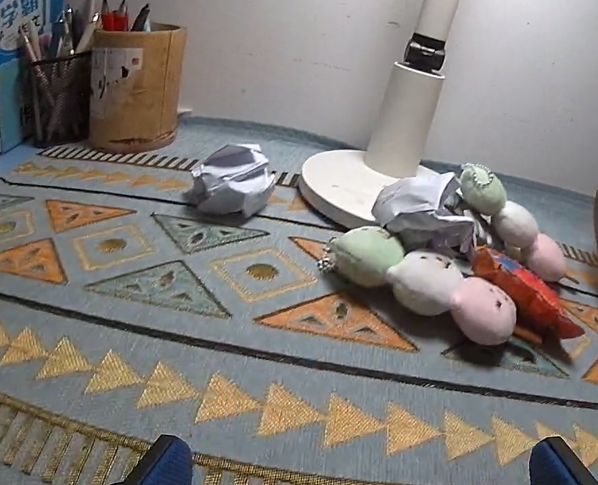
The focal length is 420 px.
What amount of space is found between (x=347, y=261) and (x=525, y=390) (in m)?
0.121

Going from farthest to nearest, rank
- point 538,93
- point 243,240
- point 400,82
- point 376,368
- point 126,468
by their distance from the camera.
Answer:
1. point 538,93
2. point 400,82
3. point 243,240
4. point 376,368
5. point 126,468

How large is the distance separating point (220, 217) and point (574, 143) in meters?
0.381

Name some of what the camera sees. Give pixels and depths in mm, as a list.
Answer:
- red snack packet (524, 289): 214 mm
- patterned mat (23, 302): 193 mm

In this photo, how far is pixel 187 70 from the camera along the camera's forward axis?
419 millimetres

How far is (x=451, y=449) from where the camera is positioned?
6.04 inches

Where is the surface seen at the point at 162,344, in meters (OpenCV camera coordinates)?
(-0.066, 0.046, 0.185)

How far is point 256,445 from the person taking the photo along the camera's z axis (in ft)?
0.481

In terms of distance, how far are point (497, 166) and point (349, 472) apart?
0.382 m

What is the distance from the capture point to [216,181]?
0.272 meters

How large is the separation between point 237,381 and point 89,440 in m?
0.070

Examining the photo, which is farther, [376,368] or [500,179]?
[500,179]

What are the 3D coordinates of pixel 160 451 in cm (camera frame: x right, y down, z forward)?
(-3.8, 5.2, 9.5)

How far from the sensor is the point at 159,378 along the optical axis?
168 mm

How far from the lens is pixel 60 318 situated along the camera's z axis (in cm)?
18.8

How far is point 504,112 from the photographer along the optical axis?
1.270 ft

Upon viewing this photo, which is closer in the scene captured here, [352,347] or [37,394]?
[37,394]

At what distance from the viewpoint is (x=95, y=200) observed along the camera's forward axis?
0.292m
